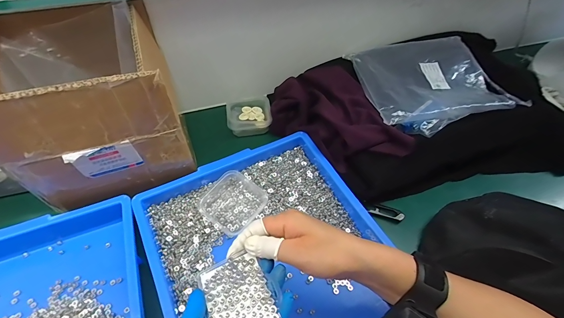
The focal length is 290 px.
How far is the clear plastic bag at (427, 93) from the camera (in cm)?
54.4
